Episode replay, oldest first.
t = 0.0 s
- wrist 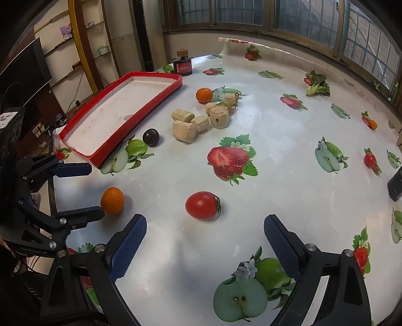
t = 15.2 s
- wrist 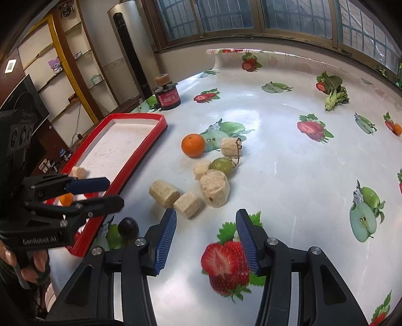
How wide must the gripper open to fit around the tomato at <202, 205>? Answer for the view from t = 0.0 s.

1.5 inches.

